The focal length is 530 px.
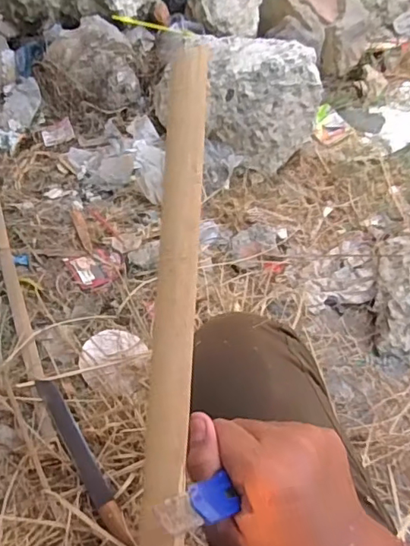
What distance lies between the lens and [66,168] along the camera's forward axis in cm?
117.9

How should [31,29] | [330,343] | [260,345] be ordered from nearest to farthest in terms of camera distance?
[260,345], [330,343], [31,29]

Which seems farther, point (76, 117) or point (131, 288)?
point (76, 117)

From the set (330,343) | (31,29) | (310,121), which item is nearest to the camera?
(330,343)

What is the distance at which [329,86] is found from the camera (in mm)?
1345

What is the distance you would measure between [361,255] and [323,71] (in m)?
0.510

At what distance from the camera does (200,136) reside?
312mm

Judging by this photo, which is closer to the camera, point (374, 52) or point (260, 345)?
point (260, 345)

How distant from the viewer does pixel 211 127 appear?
1169mm

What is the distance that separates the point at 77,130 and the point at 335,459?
3.582 ft

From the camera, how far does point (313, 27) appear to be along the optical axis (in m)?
1.319

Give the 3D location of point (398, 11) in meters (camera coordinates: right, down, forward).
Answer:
(0.523, -0.708, 1.585)

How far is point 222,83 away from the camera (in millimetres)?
1109

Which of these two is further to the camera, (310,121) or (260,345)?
(310,121)

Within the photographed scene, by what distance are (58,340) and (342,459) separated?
0.678 meters

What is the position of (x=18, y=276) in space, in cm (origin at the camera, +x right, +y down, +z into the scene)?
(-35.7, 0.8, 97.9)

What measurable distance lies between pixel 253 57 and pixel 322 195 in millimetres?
315

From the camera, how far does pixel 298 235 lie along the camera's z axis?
1.115 metres

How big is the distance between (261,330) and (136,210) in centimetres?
74.4

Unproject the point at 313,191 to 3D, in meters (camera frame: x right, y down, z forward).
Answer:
(0.230, -0.171, 1.193)

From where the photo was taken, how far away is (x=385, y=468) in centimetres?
81.3

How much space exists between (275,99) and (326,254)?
0.320 meters

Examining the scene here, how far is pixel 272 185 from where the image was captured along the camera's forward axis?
1183 millimetres
